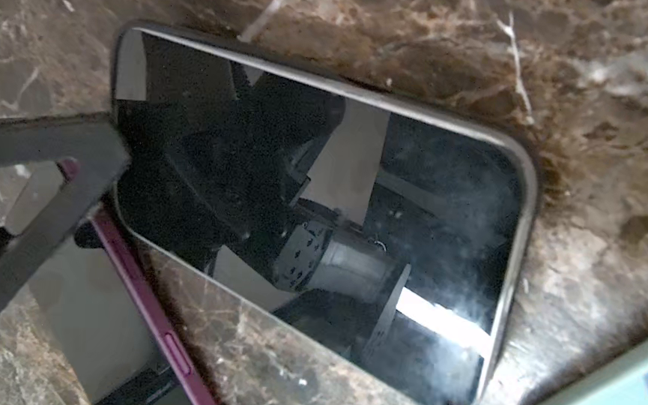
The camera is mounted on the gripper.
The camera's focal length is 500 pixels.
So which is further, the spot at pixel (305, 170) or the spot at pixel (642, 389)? The spot at pixel (305, 170).
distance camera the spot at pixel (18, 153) 166 mm.
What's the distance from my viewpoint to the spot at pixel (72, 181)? 174 mm.
